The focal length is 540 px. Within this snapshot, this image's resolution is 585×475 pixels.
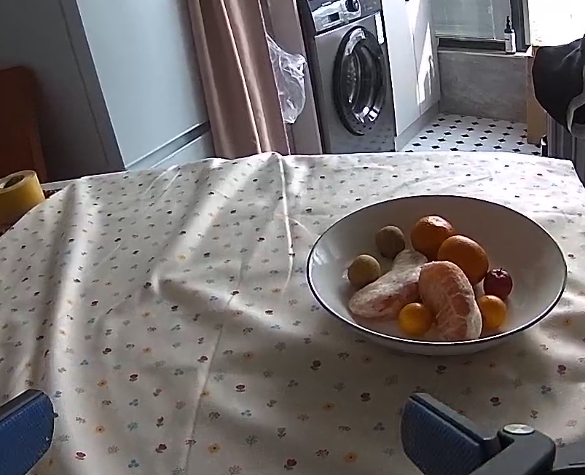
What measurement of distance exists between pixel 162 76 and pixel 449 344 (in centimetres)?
114.8

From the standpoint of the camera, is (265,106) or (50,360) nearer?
(50,360)

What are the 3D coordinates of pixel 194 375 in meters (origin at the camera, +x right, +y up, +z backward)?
(-0.071, -0.102, -0.389)

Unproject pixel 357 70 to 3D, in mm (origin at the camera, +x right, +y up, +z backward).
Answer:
(262, 649, -2047)

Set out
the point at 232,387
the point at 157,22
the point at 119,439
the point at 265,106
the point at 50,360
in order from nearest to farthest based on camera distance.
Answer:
the point at 119,439
the point at 232,387
the point at 50,360
the point at 157,22
the point at 265,106

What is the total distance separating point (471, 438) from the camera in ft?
0.321

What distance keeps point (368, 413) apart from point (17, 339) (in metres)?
0.324

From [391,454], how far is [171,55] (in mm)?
1217

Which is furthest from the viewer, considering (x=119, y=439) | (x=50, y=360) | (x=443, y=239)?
(x=443, y=239)

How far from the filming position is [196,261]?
0.530 metres

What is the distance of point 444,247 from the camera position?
0.423 metres

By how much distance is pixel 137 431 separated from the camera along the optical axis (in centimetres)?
34.8

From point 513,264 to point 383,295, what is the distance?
123 mm

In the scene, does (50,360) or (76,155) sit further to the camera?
(76,155)

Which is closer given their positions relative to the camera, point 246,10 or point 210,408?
point 210,408

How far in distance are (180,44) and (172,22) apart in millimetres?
65

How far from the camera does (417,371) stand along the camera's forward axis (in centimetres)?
36.4

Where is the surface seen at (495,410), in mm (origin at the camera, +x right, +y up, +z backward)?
(134, -109, -324)

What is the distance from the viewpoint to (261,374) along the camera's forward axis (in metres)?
0.385

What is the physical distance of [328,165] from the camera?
69.0cm

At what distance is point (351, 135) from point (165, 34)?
0.974 m

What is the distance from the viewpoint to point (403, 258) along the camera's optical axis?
45.0 centimetres

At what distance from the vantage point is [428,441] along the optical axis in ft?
0.375
